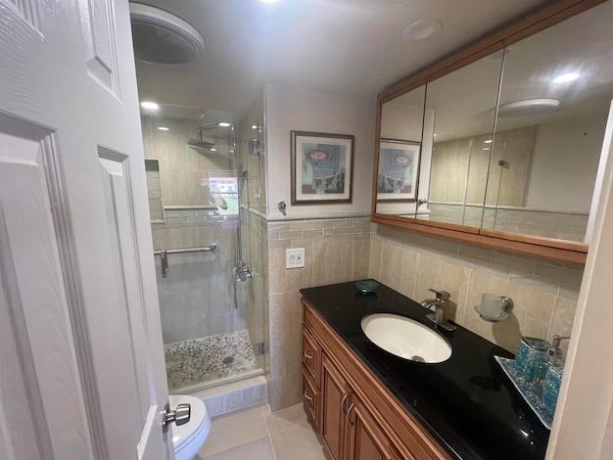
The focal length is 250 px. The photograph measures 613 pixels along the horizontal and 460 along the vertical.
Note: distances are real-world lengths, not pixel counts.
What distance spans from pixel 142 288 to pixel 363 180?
145cm

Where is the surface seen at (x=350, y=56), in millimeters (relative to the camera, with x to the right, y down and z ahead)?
(195, -779, 1115)

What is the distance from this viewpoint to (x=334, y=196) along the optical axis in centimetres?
165

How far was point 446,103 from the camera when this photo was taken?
118cm

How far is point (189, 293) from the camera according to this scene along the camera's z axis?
239cm

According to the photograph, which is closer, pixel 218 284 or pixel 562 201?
pixel 562 201

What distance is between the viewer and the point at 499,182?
3.15 ft

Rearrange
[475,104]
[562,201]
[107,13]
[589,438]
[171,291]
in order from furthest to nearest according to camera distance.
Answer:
[171,291] > [475,104] > [562,201] > [107,13] > [589,438]

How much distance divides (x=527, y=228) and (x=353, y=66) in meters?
1.02

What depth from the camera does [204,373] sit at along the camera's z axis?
6.50 feet

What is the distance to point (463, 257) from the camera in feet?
3.90

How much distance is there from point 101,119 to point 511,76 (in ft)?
4.14

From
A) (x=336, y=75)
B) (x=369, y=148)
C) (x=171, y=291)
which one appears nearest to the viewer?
(x=336, y=75)

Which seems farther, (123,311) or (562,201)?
(562,201)

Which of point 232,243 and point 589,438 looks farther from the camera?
point 232,243

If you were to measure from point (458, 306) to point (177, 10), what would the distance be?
1680mm

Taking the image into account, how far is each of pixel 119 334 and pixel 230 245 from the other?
78.9 inches

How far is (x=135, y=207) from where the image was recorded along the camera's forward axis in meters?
0.60

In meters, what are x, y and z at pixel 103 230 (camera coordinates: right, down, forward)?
(-0.35, 0.00, 0.42)

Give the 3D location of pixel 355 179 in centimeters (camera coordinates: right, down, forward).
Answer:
(34, -34, 169)

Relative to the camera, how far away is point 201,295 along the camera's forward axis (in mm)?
2429

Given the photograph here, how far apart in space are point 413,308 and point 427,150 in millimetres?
866

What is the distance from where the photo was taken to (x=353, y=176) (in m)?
1.68
